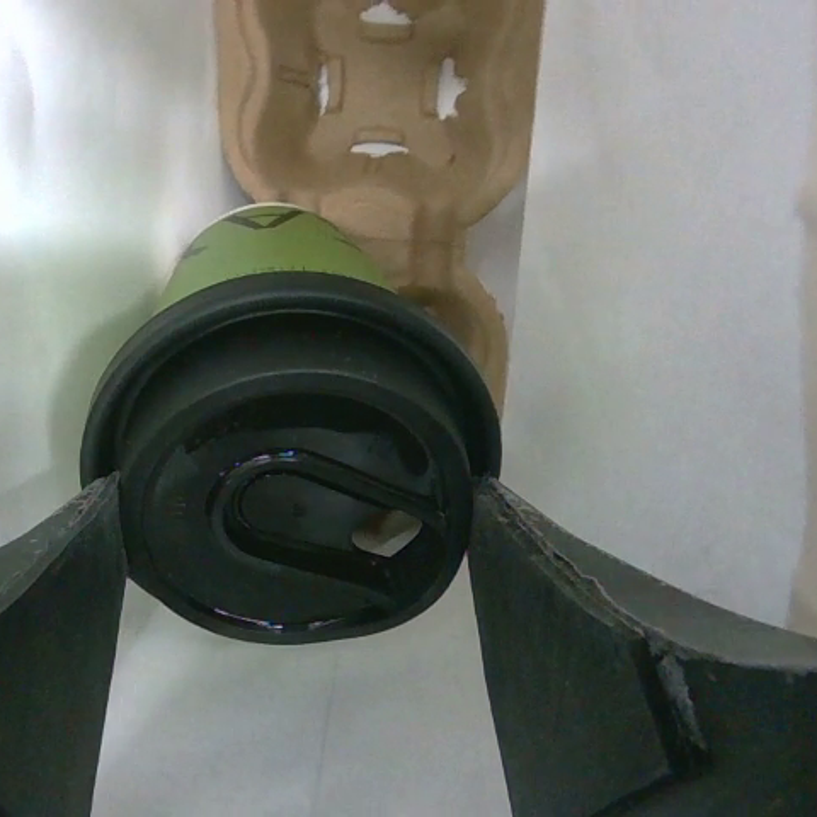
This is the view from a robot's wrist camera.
Along the viewing direction, how far away is the black lid at column 293, row 421? (in metres) -> 0.137 m
How far should the hand move laterally to line up with the black lid at column 293, row 421? (in metres) -> left: 0.001 m
